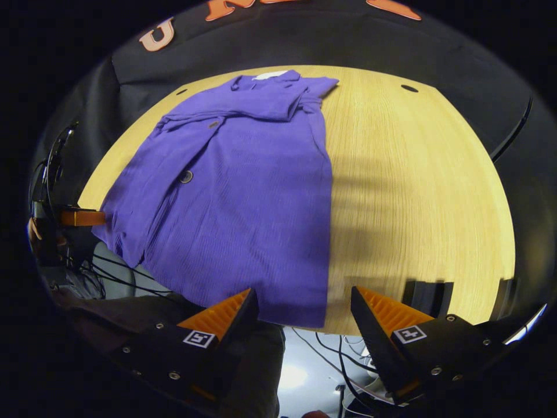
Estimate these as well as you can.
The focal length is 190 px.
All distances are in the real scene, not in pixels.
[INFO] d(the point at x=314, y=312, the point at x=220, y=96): 48.7 cm
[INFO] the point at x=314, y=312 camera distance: 13.8 cm
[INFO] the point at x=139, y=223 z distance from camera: 20.1 cm
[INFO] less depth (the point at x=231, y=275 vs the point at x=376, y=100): the point at x=231, y=275
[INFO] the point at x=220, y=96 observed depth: 35.1 cm
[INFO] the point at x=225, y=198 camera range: 20.2 cm
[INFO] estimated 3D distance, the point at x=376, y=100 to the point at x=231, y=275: 41.7 cm
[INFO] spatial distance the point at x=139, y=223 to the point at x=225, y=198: 13.5 cm
